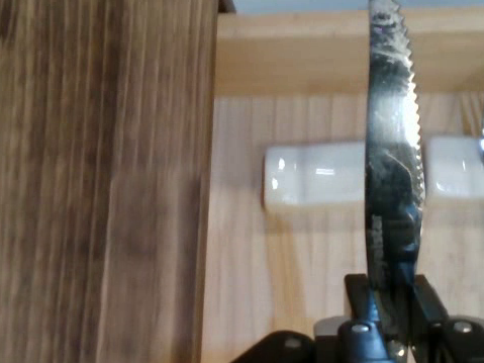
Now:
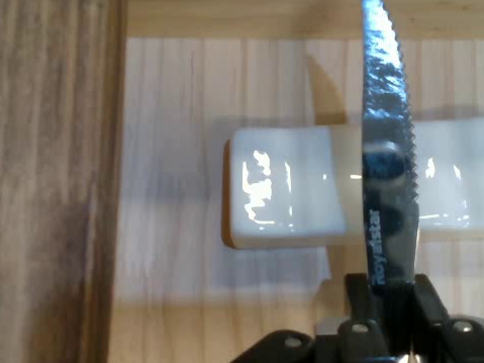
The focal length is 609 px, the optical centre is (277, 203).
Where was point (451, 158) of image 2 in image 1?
hidden
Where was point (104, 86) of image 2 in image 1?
[206, 131]
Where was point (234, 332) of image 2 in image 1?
[268, 257]
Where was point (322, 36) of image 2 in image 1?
[318, 95]
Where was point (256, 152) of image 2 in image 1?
[279, 159]
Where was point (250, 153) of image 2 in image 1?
[276, 159]
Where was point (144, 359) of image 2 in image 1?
[220, 271]
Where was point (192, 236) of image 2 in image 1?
[245, 206]
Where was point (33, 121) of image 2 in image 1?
[179, 146]
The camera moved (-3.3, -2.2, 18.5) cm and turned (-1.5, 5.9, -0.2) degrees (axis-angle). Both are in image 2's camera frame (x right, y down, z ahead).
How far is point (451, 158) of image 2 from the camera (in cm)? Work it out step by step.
In image 1: hidden, so can't triangulate
Depth by eye ≈ 22.1 cm
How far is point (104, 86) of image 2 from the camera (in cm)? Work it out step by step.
In image 1: (206, 131)
Lens distortion: small
With the camera's turn undone = (206, 131) rotated by (1.5, -5.9, 0.2) degrees = (141, 113)
Parallax in x = 141 - 104 = 37 px
Pixels from centre = 141 - 277 = -136 px
Depth = (focal length · move right - pixels from centre · move ahead) / parallax = (609 · (-3.3) - (-136) · 18.5) / 37 = (-2009.7 - (-2516)) / 37 = 506.3 / 37 = 13.7 cm
